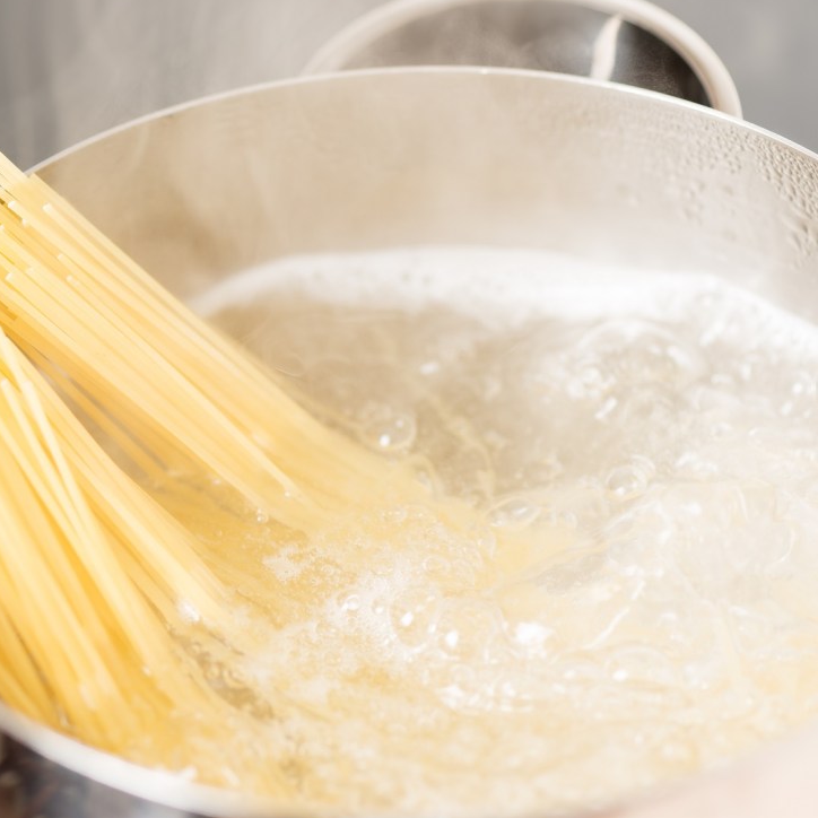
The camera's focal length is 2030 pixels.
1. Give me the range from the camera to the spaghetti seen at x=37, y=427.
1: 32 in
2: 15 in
2
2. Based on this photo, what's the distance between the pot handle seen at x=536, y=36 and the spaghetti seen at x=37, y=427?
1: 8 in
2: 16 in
1
